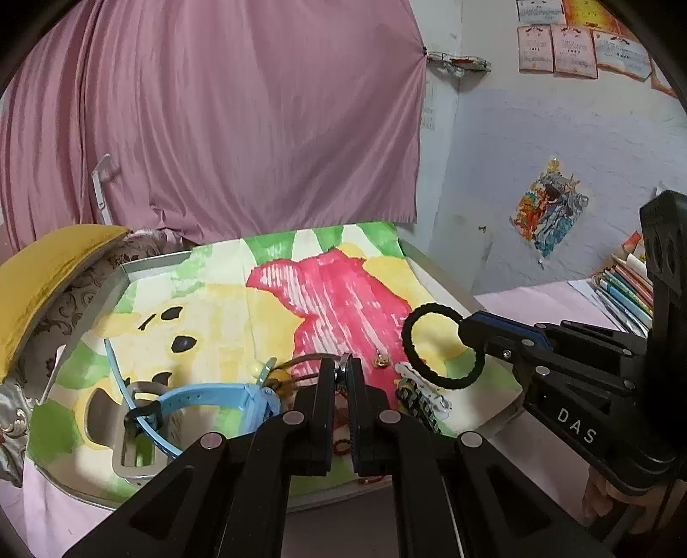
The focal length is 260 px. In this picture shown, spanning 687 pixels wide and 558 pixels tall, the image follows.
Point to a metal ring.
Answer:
(344,363)

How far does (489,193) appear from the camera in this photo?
3.342 ft

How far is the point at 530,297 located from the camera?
11.89 inches

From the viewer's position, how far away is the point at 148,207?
0.940 meters

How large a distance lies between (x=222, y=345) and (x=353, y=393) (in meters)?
0.140

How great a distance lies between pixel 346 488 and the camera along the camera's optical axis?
0.113 m

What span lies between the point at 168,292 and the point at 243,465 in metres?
0.236

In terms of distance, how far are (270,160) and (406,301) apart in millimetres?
1006

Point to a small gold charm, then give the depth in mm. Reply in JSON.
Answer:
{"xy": [380, 362], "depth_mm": 193}

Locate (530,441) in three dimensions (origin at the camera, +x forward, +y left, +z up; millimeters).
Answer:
(138, -143, -106)

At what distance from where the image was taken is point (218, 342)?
0.195 m

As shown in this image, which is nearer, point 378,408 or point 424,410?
point 378,408

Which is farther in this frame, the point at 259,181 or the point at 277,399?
the point at 259,181

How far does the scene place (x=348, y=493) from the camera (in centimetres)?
9.5

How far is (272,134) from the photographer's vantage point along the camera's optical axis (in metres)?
0.915

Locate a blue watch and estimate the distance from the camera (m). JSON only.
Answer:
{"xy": [215, 397], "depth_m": 0.119}

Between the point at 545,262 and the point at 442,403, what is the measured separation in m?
0.987

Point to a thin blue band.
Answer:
(113, 365)

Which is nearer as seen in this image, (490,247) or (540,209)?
(540,209)

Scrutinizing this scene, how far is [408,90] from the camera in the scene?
0.933 metres

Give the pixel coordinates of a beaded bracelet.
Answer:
[414,401]

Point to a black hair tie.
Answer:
(442, 346)

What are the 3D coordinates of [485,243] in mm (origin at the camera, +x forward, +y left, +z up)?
(1105, -696, 268)
